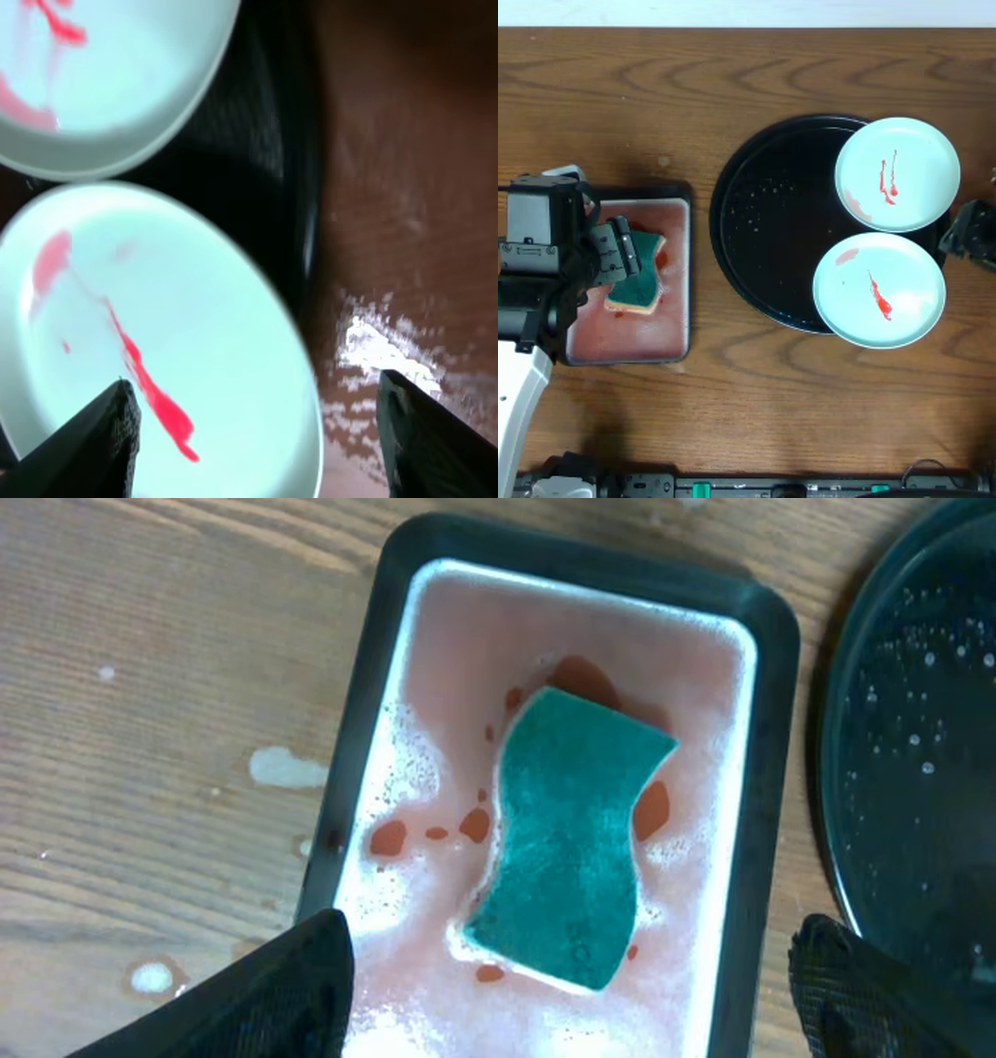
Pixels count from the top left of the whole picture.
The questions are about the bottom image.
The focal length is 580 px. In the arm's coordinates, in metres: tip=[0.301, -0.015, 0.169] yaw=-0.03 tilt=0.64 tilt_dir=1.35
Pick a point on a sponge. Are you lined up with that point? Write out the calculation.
Sponge: pixel (574, 836)
Where the gripper would land, going straight down: (521, 878)
Offset right in the picture ~ 0.023 m
Offset up in the picture ~ 0.017 m
Picture right, in the arm's axes = (cos(yaw), sin(yaw)) = (cos(-0.03), sin(-0.03)) = (1.000, -0.030)
Picture up, in the arm's axes = (-sin(yaw), cos(yaw)) = (0.030, 1.000)
Move = offset right * picture right + offset up * picture up = 0.023 * (1.000, -0.030) + 0.017 * (0.030, 1.000) = (0.024, 0.016) m
Goal = tip + move = (0.301, -0.015) + (0.024, 0.016) = (0.325, 0.001) m
Distance to move = sqrt(0.024**2 + 0.016**2) = 0.029 m
Lined up (within 0.02 m)? 0.029 >= 0.02, so no
